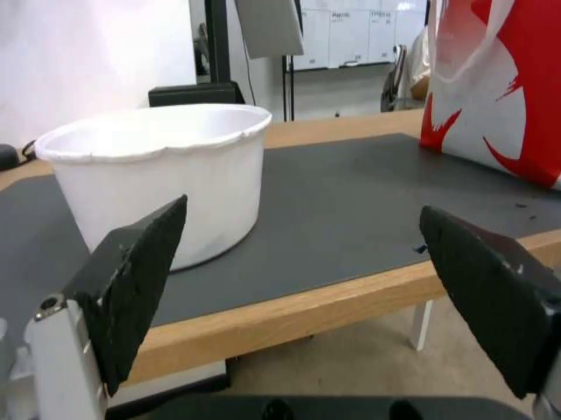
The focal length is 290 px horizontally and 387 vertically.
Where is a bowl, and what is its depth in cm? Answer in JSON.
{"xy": [158, 170], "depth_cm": 22.7}
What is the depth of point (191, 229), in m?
0.261
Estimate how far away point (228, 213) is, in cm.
28.1
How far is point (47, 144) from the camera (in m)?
0.266
